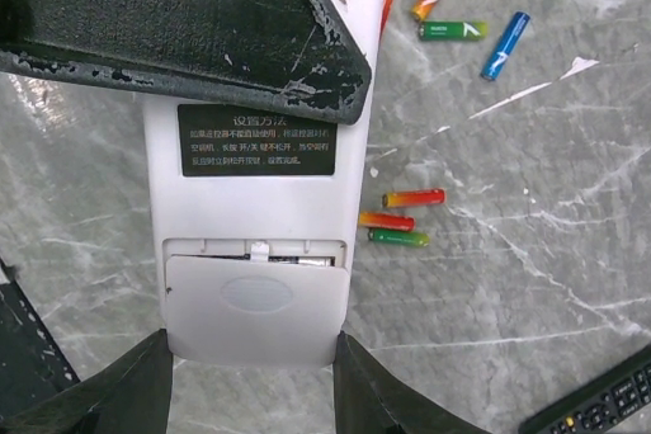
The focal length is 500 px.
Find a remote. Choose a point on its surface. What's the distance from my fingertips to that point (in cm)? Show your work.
Where the fingertips would meet: pixel (249, 344), depth ~ 14.9 cm
Remote: pixel (612, 397), depth ~ 43.0 cm
Forward = object depth - fingertip depth = 43.0 - 14.9 = 28.1 cm
Right of the fingertips ~ 30.5 cm
Down from the fingertips ~ 8.2 cm
Straight-line distance = sqrt(forward**2 + right**2 + down**2) = sqrt(28.1**2 + 30.5**2 + 8.2**2) = 42.3 cm
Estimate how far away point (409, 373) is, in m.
0.412
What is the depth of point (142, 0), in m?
0.094
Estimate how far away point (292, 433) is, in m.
0.414
